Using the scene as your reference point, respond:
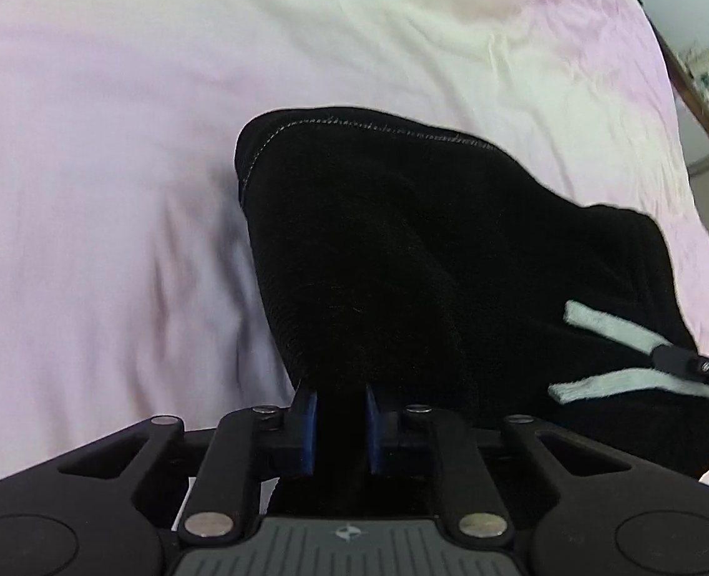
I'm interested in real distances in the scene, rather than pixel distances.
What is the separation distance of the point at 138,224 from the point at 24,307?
0.224 feet

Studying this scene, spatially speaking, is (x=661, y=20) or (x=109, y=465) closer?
(x=109, y=465)

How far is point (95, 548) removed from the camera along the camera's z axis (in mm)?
50

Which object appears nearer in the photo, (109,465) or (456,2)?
(109,465)

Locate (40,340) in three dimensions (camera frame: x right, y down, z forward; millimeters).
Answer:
(-133, 23, 164)

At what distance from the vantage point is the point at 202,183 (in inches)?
9.03

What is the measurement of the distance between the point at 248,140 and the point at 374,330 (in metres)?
0.10

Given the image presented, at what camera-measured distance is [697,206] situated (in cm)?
148.1

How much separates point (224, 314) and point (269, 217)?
0.243 ft

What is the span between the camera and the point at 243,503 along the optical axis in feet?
0.22

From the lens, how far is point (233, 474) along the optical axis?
0.245 ft

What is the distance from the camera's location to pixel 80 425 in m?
0.16

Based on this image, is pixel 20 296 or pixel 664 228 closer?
pixel 20 296

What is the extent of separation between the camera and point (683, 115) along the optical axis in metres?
1.16

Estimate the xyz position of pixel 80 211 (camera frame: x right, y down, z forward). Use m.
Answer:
(-0.129, -0.035, 0.189)

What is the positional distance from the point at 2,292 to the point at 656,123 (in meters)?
0.97

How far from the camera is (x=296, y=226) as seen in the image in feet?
0.51
